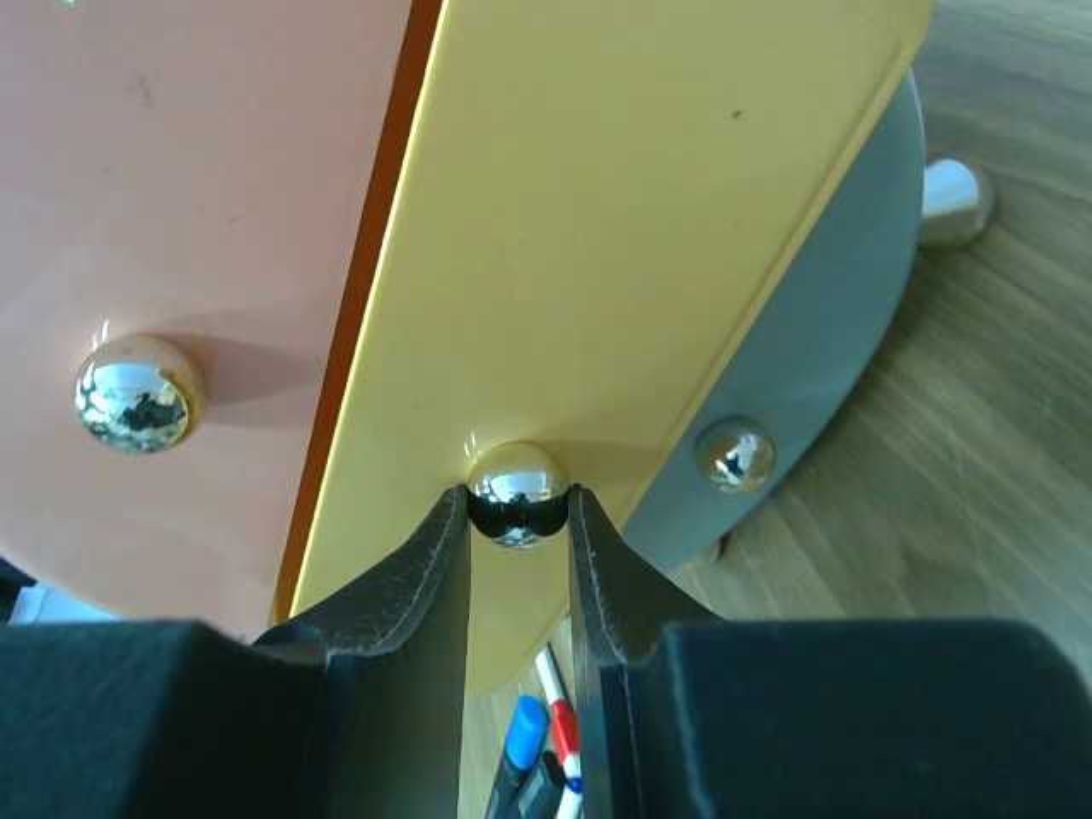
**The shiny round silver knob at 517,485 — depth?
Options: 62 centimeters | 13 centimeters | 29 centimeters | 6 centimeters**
13 centimeters

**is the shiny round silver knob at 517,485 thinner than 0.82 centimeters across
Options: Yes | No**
No

